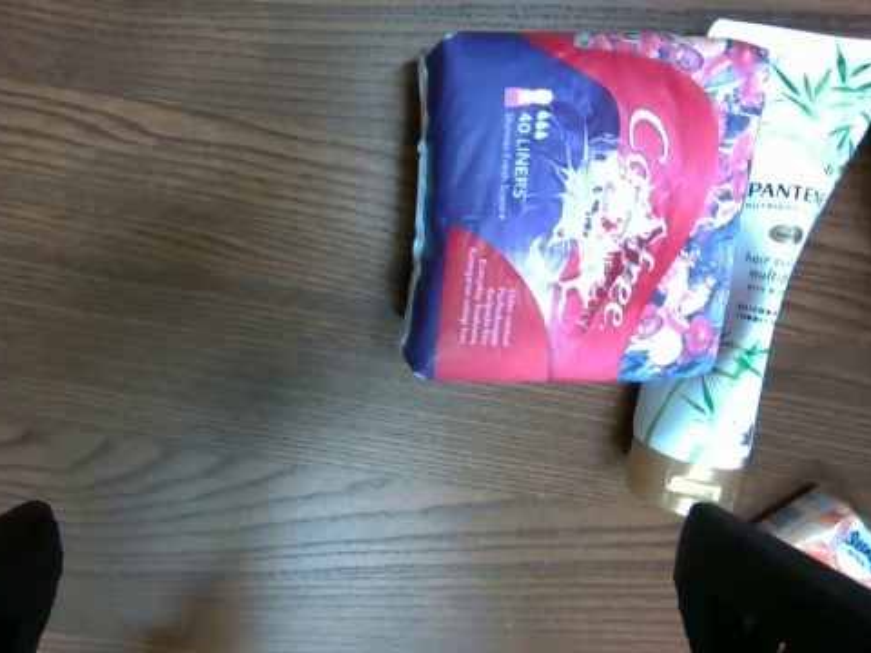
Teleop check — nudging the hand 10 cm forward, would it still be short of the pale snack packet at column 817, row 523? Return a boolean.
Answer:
True
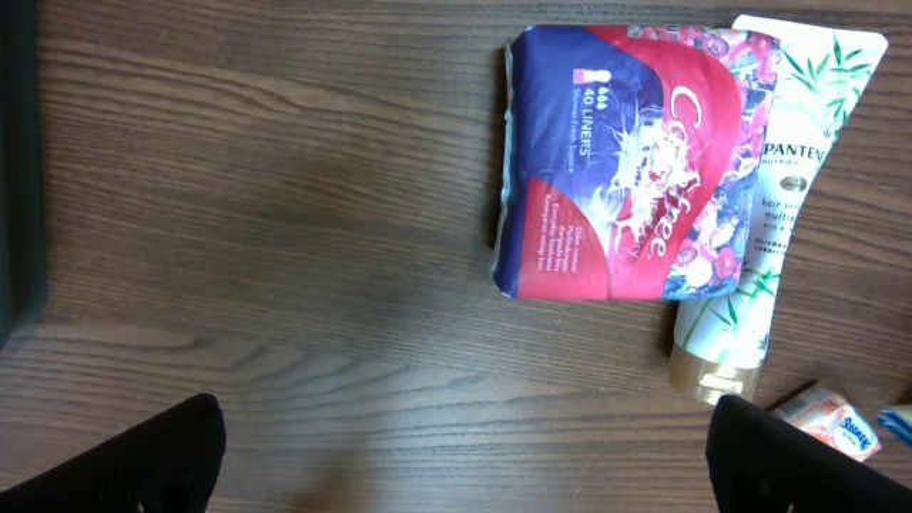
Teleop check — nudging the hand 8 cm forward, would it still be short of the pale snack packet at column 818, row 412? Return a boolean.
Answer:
True
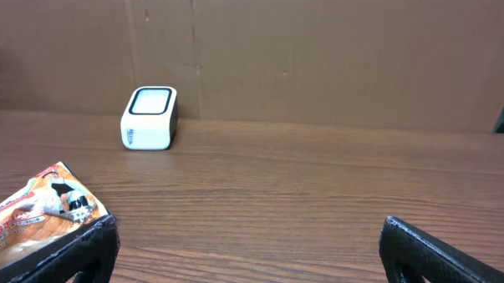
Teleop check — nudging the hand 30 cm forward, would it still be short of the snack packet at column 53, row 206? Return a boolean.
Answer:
False
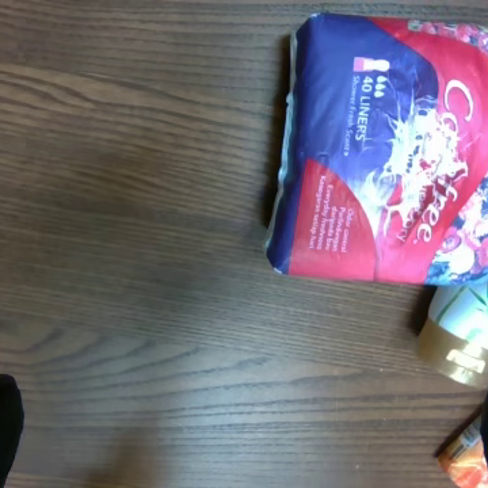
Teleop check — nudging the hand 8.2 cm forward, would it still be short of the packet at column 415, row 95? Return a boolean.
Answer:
True
